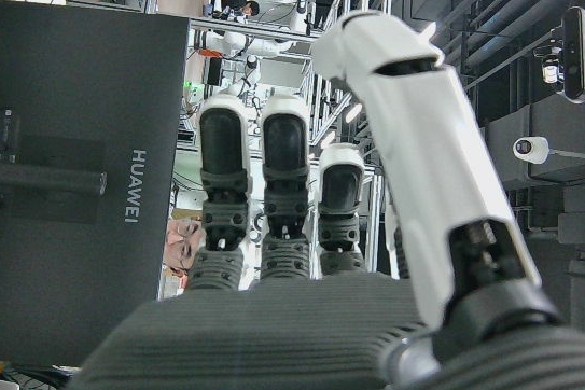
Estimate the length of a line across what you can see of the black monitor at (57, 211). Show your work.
Actual size ≈ 52.3 cm
Endpoints: (40, 363), (80, 8)
Size in pixels = √((80 - 40)² + (363 - 8)²) = 357 px
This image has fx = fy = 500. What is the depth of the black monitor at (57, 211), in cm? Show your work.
Depth = focal length × actual size / size in pixels = 500 × 52.3 / 357 = 73.2 cm
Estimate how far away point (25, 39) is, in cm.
75.7
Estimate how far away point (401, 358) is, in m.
0.091
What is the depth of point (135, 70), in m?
0.759
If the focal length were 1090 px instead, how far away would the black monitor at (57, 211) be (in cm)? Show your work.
Depth = focal length × actual size / size in pixels = 1090 × 52.3 / 357 = 159.7 cm
